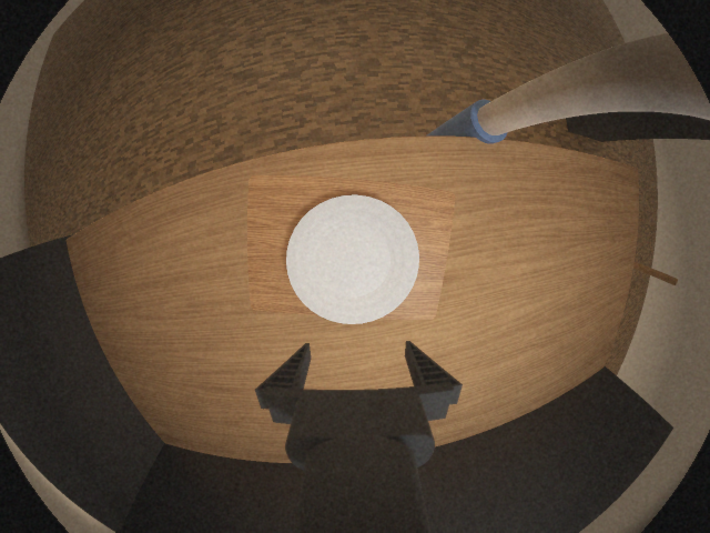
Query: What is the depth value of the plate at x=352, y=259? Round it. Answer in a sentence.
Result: Relative to the camera, the plate at x=352, y=259 sits at a depth of 17 inches.
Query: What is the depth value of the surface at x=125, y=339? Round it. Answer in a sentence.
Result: Relative to the camera, the surface at x=125, y=339 sits at a depth of 18 inches.
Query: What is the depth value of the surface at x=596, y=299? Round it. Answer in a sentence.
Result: Relative to the camera, the surface at x=596, y=299 sits at a depth of 20 inches.
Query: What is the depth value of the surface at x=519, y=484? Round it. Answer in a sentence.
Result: Relative to the camera, the surface at x=519, y=484 sits at a depth of 15 inches.
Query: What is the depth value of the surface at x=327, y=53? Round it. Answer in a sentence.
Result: Relative to the camera, the surface at x=327, y=53 sits at a depth of 41 inches.
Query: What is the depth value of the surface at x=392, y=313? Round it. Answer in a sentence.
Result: Relative to the camera, the surface at x=392, y=313 sits at a depth of 18 inches.
